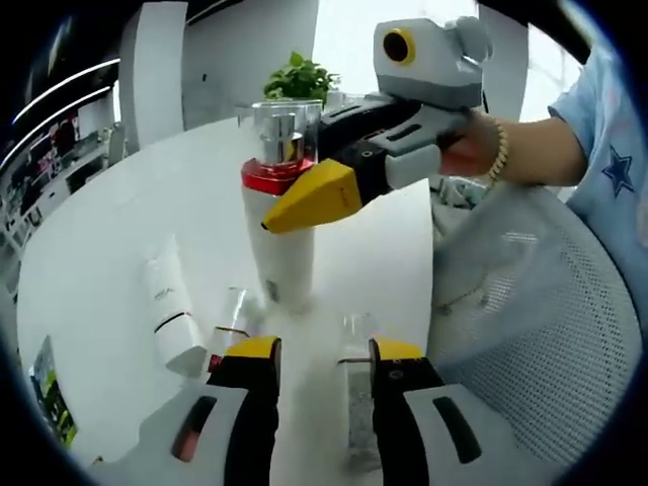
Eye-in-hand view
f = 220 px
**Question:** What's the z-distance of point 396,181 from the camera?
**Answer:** Roughly 10.3 centimetres.

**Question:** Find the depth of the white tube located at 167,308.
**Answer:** About 13.5 centimetres from the camera.

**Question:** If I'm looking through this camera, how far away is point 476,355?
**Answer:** That's 14.1 centimetres.

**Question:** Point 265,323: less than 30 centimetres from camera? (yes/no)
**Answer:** yes

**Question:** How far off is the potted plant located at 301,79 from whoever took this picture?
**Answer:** The potted plant located at 301,79 sits about 76.9 centimetres away.

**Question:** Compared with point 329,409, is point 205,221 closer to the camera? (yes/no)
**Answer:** no

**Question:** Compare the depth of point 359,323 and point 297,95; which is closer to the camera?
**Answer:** The nearer one is point 359,323.

